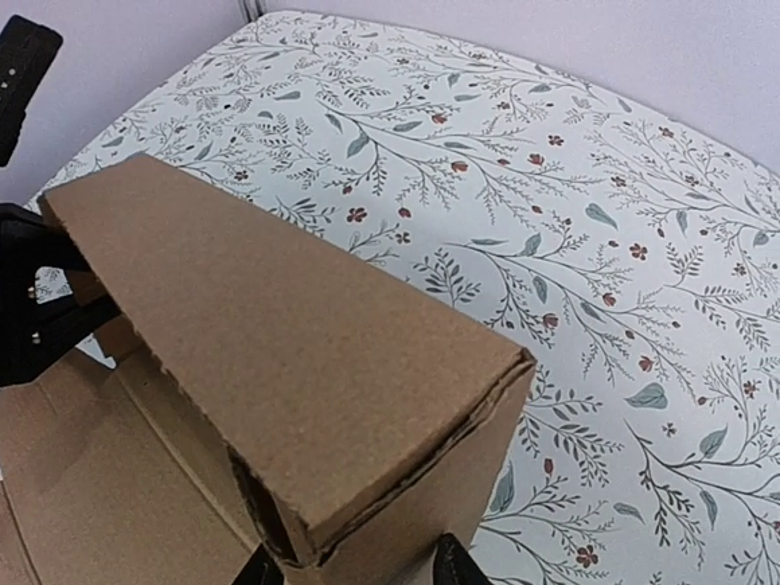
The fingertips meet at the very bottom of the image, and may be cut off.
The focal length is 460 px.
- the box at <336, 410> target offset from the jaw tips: 0.3cm to the left, then 4.6cm up, then 0.6cm back
